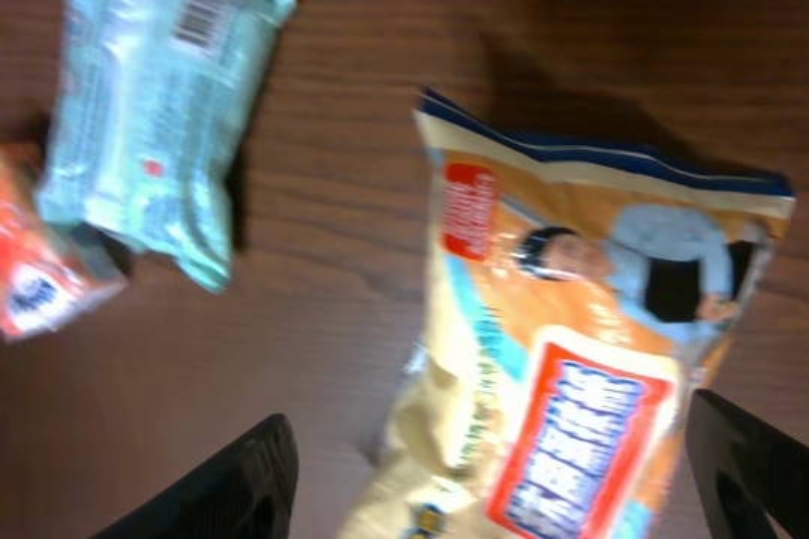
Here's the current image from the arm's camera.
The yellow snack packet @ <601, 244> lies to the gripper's right.
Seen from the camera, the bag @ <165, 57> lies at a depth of 171 millimetres.
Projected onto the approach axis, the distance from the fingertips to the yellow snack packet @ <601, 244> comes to 62 millimetres.
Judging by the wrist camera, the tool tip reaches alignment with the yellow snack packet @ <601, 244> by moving up.
